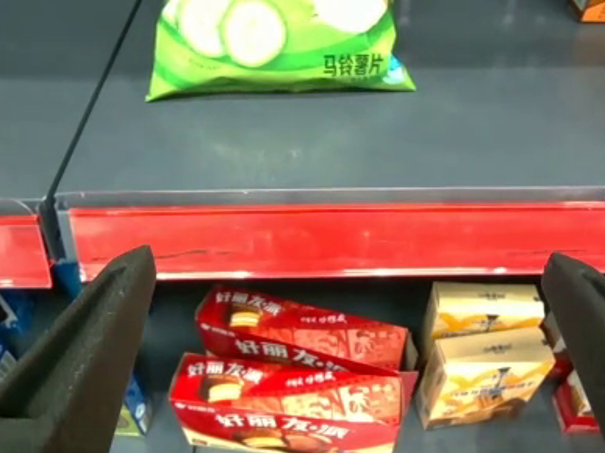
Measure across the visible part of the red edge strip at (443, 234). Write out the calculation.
Real span: about 4.3 cm
Endpoints: (443, 205), (443, 274)
Apparent span = 274 - 205 = 69 px
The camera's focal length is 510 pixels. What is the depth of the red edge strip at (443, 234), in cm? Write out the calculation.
Depth = focal length * real span / apparent span = 510 * 4.3 / 69 = 31.8 cm
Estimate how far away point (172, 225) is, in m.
0.272
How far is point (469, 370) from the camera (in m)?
0.525
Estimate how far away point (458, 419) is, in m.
0.604
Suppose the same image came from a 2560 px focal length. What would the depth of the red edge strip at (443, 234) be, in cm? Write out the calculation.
Depth = focal length * real span / apparent span = 2560 * 4.3 / 69 = 159.5 cm
